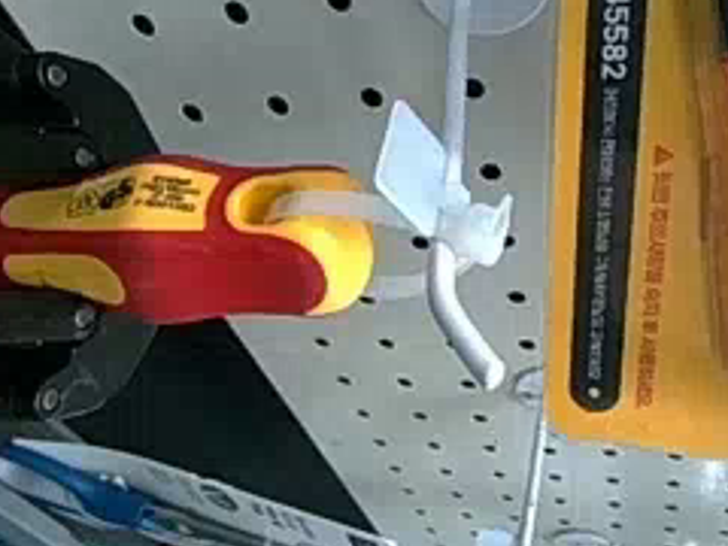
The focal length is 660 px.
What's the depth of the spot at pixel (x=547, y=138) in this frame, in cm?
17.9

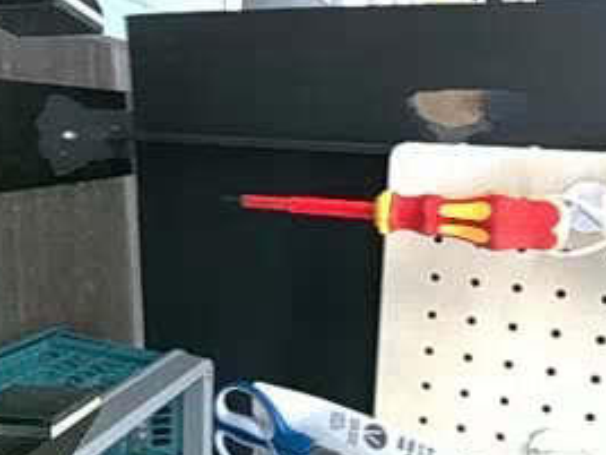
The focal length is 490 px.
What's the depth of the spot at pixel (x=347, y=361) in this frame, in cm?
45.1

